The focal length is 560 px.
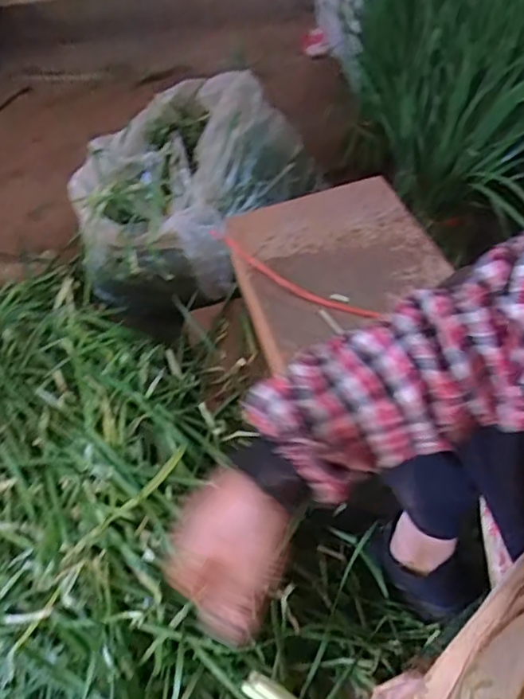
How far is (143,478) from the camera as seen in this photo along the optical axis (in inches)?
27.73

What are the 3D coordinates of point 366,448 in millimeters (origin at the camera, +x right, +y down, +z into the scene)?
(68, 65, 364)

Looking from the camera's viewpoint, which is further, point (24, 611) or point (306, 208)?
point (306, 208)

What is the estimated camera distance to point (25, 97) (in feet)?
5.213

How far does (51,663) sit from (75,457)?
0.235 metres

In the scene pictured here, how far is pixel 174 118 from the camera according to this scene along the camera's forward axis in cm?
121.5

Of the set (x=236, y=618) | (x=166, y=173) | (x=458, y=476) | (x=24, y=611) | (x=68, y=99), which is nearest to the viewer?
(x=236, y=618)

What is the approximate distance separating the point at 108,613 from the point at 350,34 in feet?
3.734

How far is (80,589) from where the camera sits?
2.109 feet

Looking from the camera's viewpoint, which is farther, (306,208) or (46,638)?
(306,208)

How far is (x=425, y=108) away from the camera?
95.3 centimetres

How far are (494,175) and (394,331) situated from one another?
610 mm

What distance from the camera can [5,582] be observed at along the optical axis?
678 millimetres

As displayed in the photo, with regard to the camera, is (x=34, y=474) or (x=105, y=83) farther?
(x=105, y=83)

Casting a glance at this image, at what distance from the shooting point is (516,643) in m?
0.365

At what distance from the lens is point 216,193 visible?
0.936 meters

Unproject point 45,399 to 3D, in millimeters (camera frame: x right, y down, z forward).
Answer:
(-302, 70, 782)

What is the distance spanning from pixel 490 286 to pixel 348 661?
20.32 inches

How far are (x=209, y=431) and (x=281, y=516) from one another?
42.5 cm

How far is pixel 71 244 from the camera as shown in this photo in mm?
1205

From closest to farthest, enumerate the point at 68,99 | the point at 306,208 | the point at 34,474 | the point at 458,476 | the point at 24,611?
the point at 458,476 < the point at 24,611 < the point at 34,474 < the point at 306,208 < the point at 68,99

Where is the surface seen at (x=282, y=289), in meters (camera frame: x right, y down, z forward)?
(0.027, -0.081, 0.754)

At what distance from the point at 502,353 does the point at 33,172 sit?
4.209ft
